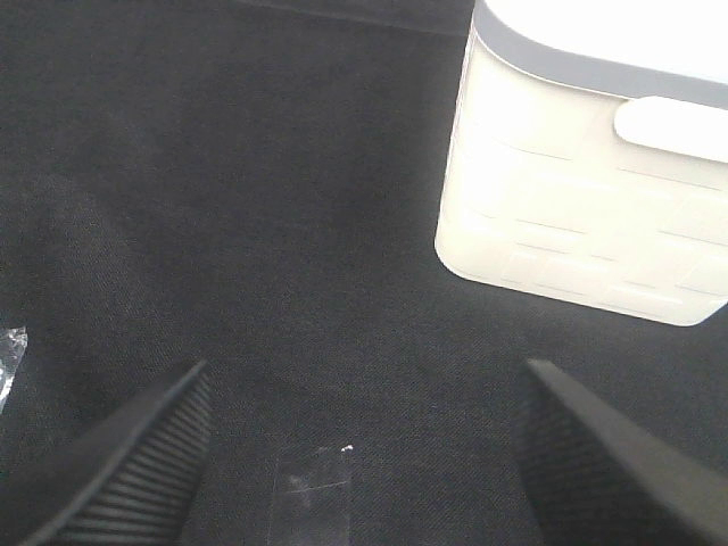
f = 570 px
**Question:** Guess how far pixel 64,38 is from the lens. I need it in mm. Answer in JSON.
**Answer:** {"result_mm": 586}

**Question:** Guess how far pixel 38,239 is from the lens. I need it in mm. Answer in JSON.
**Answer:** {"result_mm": 428}

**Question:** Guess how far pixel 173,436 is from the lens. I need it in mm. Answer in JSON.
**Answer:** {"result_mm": 96}

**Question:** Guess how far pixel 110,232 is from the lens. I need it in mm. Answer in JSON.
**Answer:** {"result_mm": 440}

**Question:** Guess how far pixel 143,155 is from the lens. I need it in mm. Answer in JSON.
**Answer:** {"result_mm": 495}

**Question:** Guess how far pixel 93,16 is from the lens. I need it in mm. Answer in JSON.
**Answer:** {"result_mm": 614}

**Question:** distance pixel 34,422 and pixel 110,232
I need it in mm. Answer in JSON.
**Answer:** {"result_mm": 151}

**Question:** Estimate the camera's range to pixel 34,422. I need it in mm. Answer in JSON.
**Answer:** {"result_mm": 346}

